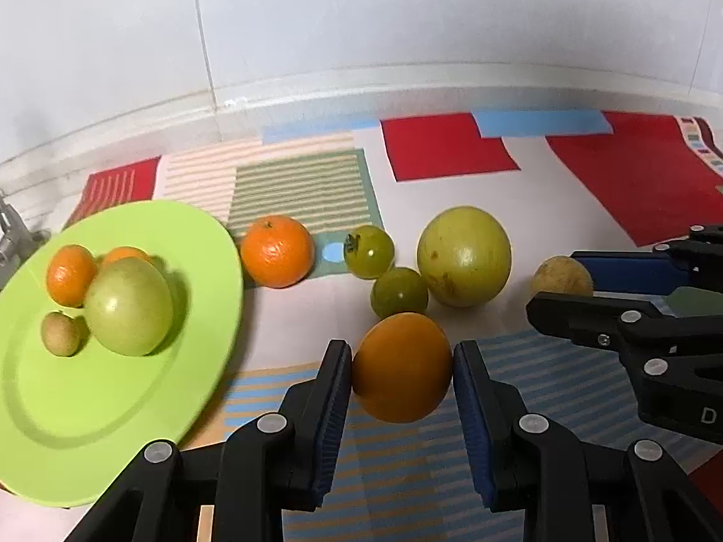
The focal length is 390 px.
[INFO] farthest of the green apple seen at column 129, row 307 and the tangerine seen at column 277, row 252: The tangerine
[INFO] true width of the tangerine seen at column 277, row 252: 0.04 m
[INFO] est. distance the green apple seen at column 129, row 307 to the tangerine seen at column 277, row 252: 0.08 m
